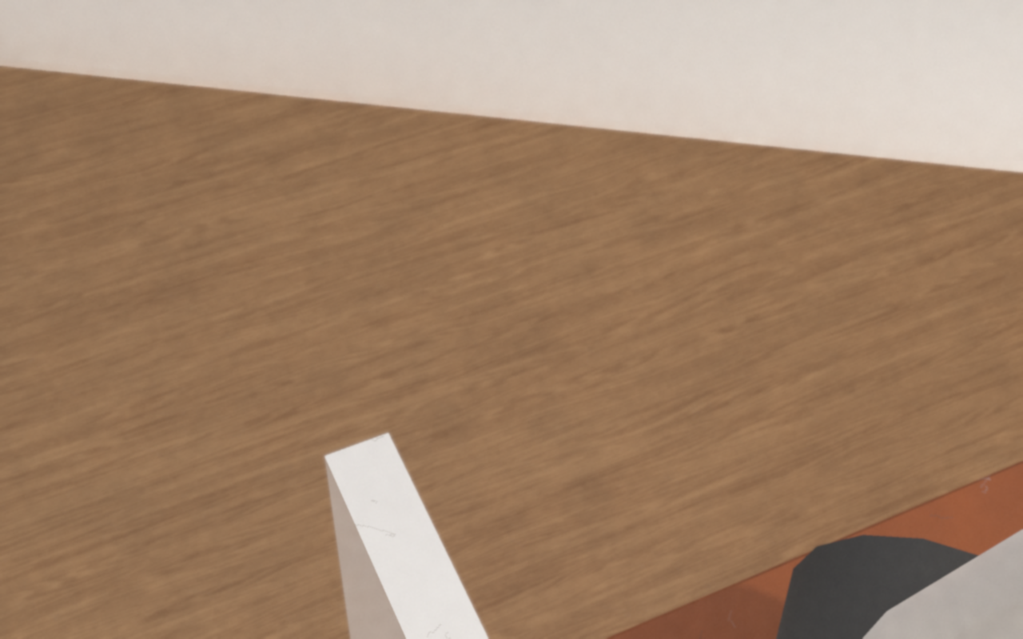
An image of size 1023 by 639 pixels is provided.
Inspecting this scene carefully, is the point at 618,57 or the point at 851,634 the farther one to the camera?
the point at 851,634

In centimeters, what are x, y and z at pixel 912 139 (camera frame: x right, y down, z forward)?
(6.7, -3.0, 23.4)

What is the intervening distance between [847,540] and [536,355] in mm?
1111

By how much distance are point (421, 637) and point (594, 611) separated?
3.374 ft

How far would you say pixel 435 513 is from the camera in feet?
4.72

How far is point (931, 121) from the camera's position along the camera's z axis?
22.8 centimetres

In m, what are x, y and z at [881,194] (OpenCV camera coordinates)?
(0.462, -0.156, 1.738)

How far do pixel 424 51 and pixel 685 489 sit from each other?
1.25 metres

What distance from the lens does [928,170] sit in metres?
1.77

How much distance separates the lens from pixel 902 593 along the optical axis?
436 mm

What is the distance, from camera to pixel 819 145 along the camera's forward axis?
24.9 cm

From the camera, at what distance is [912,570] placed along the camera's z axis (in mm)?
440

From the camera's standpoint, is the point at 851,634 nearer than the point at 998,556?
No

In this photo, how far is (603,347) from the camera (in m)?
1.58

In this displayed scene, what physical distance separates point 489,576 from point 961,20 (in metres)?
1.23

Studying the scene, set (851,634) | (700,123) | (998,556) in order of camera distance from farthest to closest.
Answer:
(851,634), (998,556), (700,123)

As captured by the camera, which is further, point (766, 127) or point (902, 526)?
point (902, 526)

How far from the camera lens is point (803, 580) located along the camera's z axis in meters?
0.47

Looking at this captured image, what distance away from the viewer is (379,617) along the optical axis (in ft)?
1.35

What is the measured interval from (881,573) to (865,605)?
0.041ft

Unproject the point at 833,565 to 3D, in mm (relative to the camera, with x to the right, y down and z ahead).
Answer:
(106, 81, 458)

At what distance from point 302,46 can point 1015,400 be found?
1.42 metres

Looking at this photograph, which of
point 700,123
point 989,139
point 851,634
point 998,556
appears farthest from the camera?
point 851,634
